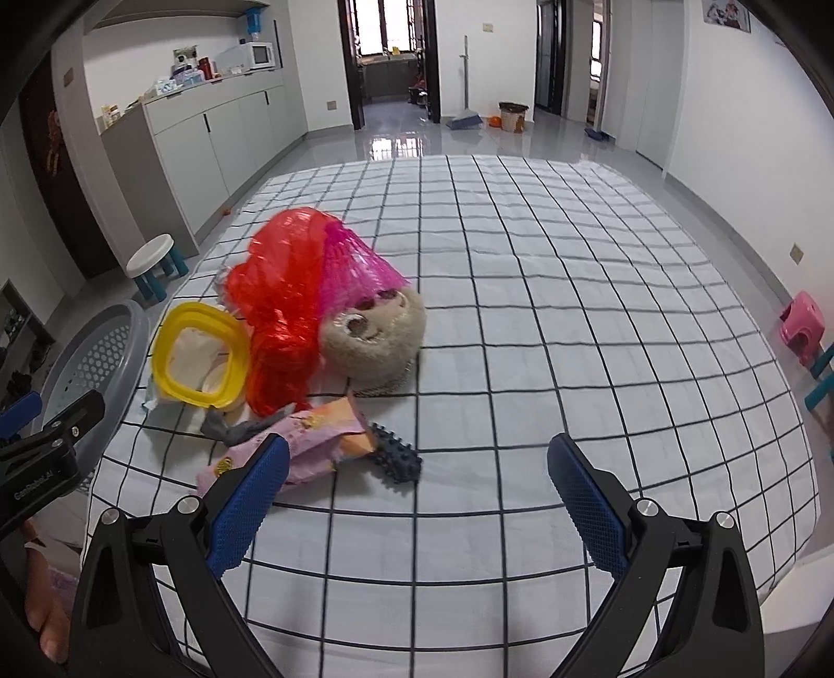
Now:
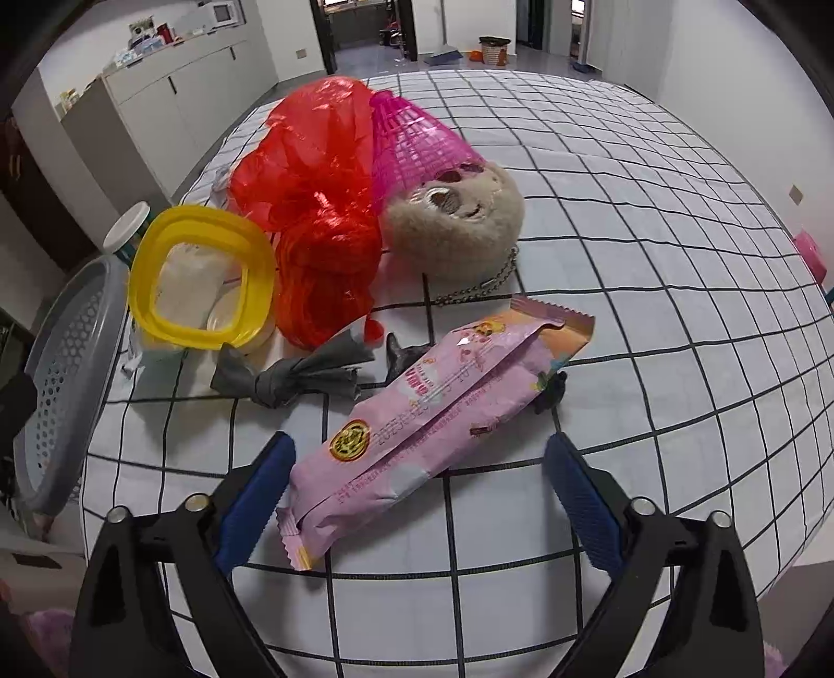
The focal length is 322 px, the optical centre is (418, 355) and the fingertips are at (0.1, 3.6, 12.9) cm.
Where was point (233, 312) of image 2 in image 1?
[220, 382]
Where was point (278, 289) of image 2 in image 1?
[249, 371]
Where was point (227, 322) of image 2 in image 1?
[215, 388]
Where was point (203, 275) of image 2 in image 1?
[203, 350]
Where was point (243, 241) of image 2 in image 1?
[230, 331]
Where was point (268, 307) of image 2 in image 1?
[242, 382]
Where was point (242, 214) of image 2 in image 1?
[232, 308]
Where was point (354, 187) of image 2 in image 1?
[304, 304]
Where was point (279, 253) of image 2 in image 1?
[252, 348]
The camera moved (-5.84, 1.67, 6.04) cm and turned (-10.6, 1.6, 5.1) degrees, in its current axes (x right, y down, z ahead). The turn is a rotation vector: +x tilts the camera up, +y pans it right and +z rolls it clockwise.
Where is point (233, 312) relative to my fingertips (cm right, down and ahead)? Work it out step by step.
In image 1: (220, 382)
Lens distortion: too large to triangulate
Depth ≈ 14.8 cm
Right of the camera ≈ -9.8 cm
Down from the camera ≈ -2.3 cm
Offset = (right, down, depth) − fingertips = (-9.8, -2.3, 14.8) − (0.1, 3.6, 12.9) = (-9.9, -5.9, 1.9) cm
Between the fingers? no
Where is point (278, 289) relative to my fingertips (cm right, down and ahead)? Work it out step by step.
In image 1: (249, 371)
Lens distortion: too large to triangulate
Depth ≈ 14.5 cm
Right of the camera ≈ -6.9 cm
Down from the camera ≈ -3.3 cm
Offset = (right, down, depth) − fingertips = (-6.9, -3.3, 14.5) − (0.1, 3.6, 12.9) = (-7.0, -6.9, 1.6) cm
Between the fingers? no
